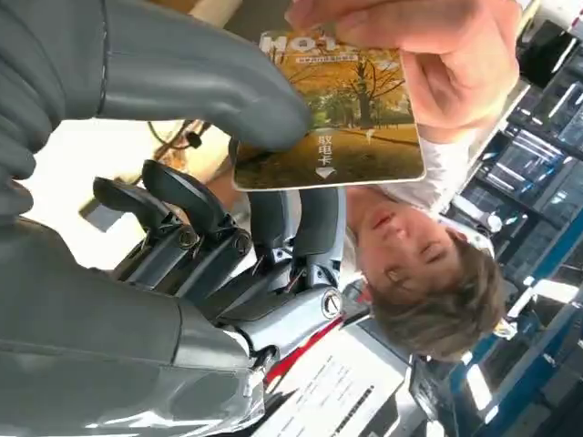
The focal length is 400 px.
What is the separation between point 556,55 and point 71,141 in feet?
10.190

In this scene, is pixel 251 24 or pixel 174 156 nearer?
pixel 251 24

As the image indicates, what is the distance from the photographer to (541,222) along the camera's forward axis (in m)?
4.982

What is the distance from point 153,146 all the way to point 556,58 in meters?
2.986

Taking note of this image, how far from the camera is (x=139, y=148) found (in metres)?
0.533

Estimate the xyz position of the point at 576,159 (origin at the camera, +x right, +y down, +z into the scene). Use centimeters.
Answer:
(352.9, -72.9, 473.8)

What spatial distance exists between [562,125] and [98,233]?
18.692 ft

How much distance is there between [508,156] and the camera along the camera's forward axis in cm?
510.4

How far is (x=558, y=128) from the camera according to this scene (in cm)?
479.9

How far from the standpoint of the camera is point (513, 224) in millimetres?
5157

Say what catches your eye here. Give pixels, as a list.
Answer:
- hotel card (331,113)

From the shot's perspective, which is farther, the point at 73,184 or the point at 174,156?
the point at 174,156

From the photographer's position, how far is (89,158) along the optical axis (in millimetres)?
480

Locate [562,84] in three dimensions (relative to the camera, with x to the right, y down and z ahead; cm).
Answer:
(335.1, -166.3, 473.4)

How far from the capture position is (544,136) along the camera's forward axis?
16.028 ft

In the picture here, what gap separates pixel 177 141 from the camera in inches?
22.66

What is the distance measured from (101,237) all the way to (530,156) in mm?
5602
